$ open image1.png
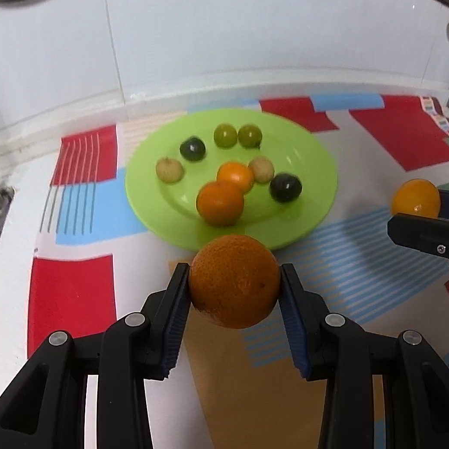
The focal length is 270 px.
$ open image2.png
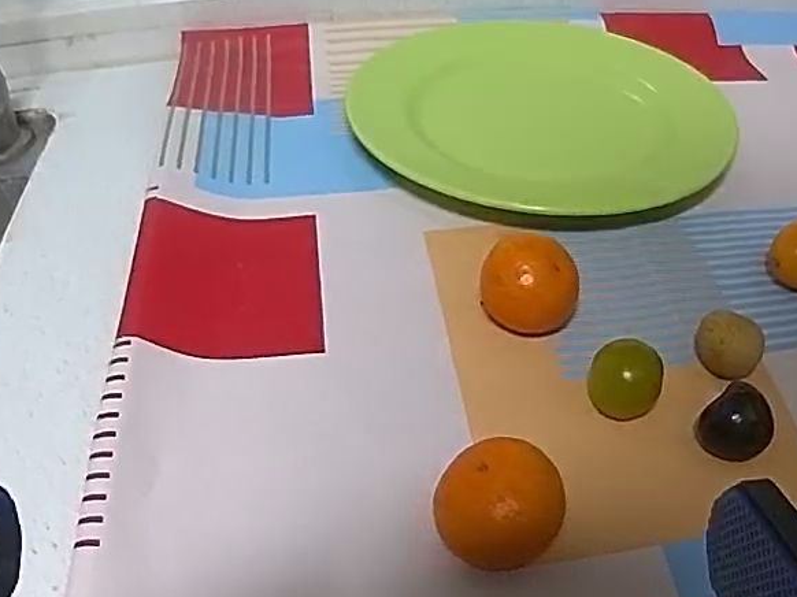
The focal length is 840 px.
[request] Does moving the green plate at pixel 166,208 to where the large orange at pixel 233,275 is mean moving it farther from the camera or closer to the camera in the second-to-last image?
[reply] Closer.
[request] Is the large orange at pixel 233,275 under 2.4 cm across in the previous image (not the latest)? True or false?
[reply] False.
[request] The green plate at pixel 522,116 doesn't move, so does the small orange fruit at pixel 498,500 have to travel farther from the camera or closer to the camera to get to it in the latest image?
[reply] Farther.
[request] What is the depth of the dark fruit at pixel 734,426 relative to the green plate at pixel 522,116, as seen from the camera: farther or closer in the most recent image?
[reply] Closer.
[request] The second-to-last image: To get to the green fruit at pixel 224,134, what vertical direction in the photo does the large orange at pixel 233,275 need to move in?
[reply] Up.
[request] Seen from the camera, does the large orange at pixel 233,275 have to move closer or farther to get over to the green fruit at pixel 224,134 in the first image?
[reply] Farther.
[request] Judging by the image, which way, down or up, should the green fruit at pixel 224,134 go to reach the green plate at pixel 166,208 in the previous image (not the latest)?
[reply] Down.
